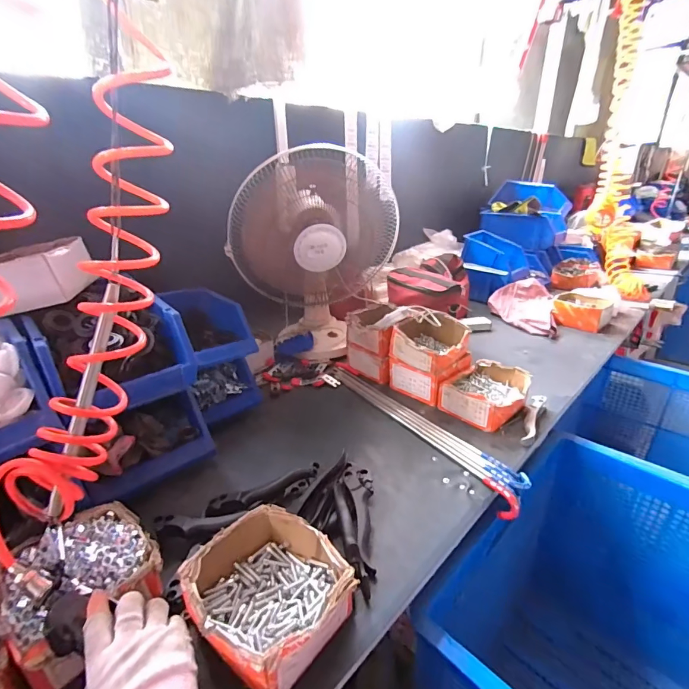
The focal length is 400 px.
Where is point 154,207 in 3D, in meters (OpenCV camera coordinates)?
(-0.216, -0.155, 0.451)

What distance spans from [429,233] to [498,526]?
4.422 feet

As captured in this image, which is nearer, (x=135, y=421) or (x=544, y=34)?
(x=135, y=421)

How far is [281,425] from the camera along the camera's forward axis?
2.769 feet

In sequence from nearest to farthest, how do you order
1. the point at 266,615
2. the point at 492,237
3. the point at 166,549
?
the point at 266,615
the point at 166,549
the point at 492,237

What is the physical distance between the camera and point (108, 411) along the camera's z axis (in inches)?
18.58

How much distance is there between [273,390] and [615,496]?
2.570ft

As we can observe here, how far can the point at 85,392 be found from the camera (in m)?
0.443

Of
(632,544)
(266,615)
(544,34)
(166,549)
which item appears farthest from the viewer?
(544,34)

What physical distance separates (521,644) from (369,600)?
0.687 metres

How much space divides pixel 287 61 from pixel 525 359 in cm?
98.1

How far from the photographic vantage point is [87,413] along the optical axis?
0.451 meters

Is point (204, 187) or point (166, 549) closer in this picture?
point (166, 549)

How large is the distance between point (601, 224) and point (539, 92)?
3.614 ft

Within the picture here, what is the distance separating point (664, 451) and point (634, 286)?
66.0 cm

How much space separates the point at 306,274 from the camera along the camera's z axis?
1.145 metres

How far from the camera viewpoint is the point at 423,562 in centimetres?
53.3

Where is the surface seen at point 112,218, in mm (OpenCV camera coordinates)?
(-251, -137, 431)

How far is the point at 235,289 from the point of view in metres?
1.356

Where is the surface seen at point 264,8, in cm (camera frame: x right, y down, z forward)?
(-18.5, -77.3, 91.5)

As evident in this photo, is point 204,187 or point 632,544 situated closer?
point 632,544

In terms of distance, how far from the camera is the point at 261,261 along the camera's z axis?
1061 mm

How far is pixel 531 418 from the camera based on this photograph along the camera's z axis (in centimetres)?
79.4
